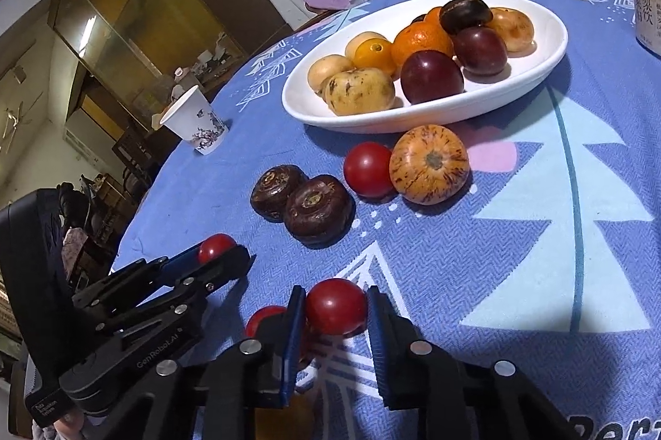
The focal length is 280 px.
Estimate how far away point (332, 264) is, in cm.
15.3
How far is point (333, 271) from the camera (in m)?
0.150
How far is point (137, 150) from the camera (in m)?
1.510
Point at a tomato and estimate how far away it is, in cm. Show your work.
Location: (366, 163)
Edge pixels: (365, 142), (369, 198)
Size in the image = sqrt((369 - 365)^2 + (198 - 142)^2) = 56 px
Actual size: about 3.1 cm
Distance = focal length * actual size / size in the image = 280 * 3.1 / 56 = 15.5 cm
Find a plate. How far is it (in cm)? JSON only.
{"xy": [526, 74], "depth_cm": 10.3}
